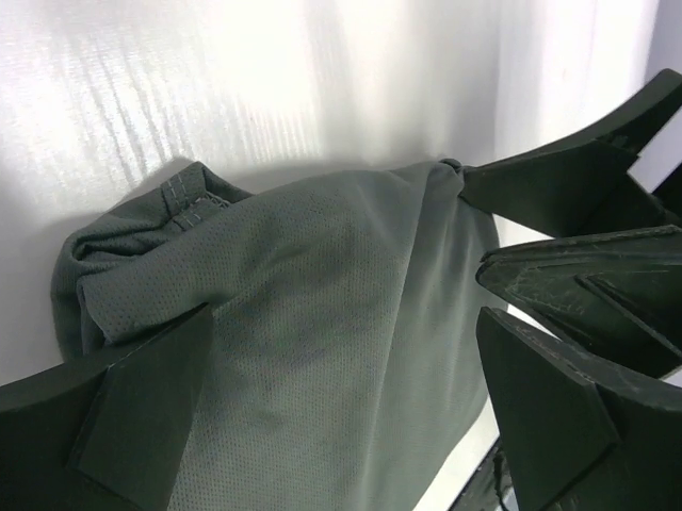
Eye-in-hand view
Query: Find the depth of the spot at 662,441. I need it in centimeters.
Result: 6.1 centimeters, roughly.
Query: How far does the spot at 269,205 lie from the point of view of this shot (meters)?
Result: 0.144 meters.
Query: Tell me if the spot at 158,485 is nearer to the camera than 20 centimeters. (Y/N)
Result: Y
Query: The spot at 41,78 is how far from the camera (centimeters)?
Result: 10.5 centimeters, roughly.
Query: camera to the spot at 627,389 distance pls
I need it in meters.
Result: Close to 0.077 meters.
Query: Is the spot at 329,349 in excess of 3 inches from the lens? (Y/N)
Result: Y
